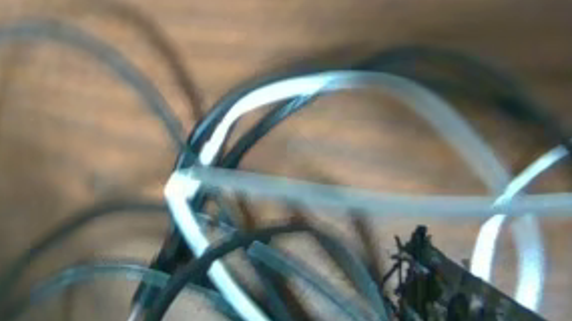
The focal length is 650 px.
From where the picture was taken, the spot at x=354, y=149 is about 225 millimetres away.
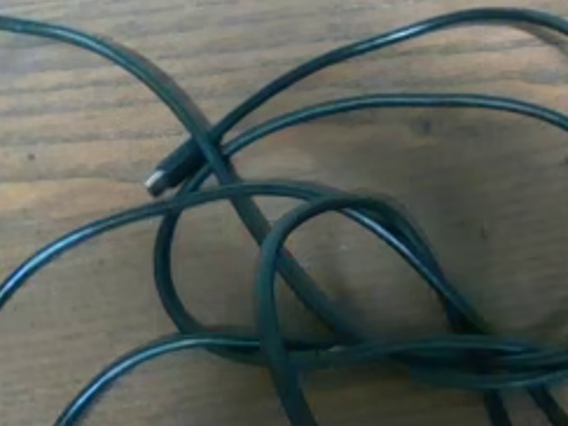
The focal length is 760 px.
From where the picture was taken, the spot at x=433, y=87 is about 267 millimetres away.
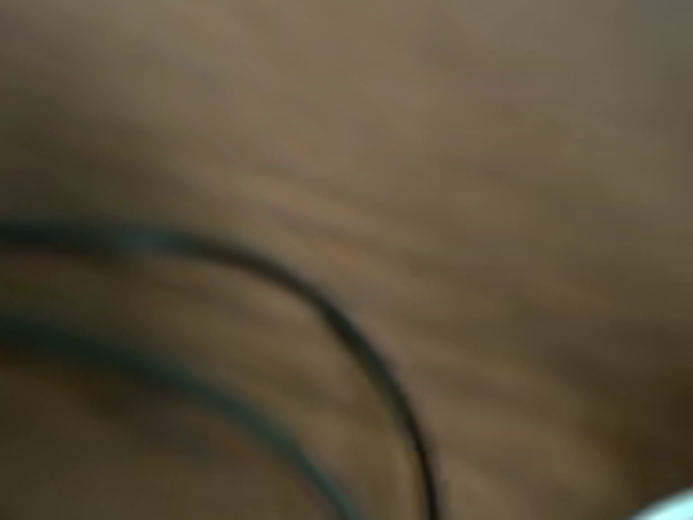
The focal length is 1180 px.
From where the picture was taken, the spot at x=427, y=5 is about 359 millimetres away.
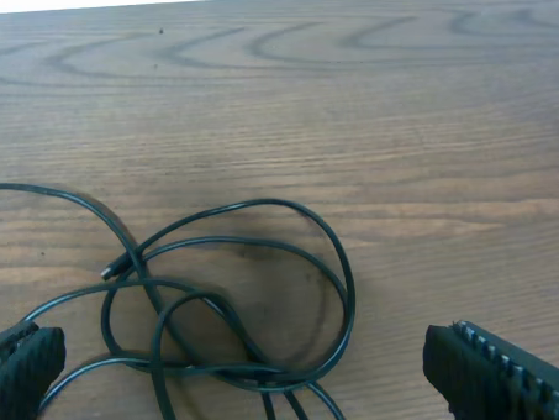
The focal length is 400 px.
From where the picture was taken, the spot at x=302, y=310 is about 268 millimetres away.
